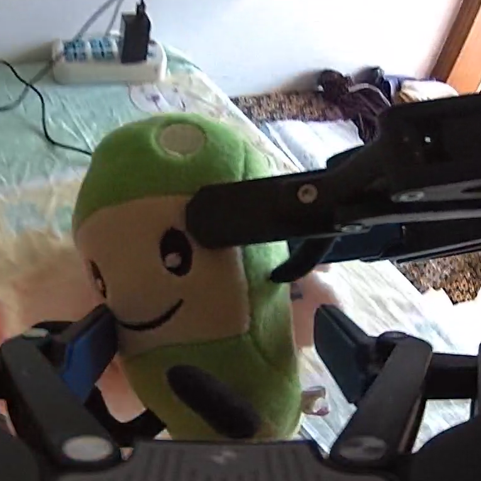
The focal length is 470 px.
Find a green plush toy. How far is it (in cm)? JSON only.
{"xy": [204, 317], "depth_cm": 13.1}
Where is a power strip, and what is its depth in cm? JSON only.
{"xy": [88, 59], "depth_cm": 63.7}
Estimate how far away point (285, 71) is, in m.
1.010
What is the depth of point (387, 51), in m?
1.163
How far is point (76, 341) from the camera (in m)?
0.107
